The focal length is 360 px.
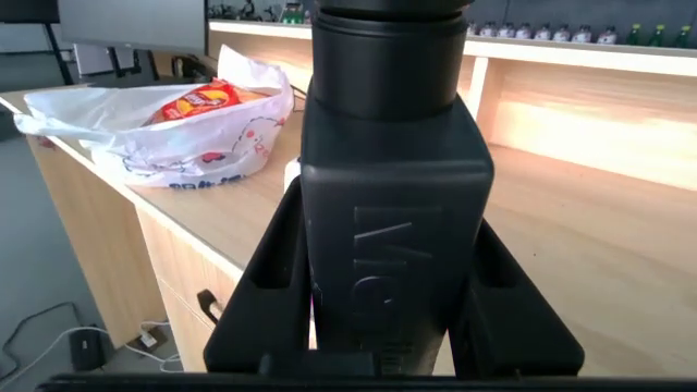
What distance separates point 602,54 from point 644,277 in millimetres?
263

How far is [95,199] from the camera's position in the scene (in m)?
1.164

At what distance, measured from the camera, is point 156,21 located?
0.951 m

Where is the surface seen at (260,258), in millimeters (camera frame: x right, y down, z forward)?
(-21, 15, 87)

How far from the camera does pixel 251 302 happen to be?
7.7 centimetres

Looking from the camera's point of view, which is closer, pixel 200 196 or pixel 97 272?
pixel 200 196

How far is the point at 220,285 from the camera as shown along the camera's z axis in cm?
37.5

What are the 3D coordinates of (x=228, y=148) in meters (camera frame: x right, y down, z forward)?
(-0.157, -0.066, 0.471)

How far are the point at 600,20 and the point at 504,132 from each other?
154.8cm

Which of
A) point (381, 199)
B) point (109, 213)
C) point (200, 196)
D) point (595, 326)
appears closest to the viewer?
point (381, 199)

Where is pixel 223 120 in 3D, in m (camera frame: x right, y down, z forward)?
(-0.160, -0.101, 0.462)

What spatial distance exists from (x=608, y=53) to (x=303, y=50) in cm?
62.2

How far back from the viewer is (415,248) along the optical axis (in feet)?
0.239

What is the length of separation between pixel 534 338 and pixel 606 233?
15.36 inches

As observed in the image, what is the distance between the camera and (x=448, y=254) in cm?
7.4

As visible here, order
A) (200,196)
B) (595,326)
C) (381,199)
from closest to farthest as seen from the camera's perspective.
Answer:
(381,199), (595,326), (200,196)

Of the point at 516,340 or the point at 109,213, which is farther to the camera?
the point at 109,213

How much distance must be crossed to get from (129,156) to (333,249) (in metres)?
0.492

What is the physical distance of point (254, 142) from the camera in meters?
0.492

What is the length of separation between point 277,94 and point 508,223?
335mm

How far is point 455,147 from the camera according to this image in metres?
0.066

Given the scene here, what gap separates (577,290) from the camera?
0.306 meters

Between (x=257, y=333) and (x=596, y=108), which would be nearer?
(x=257, y=333)
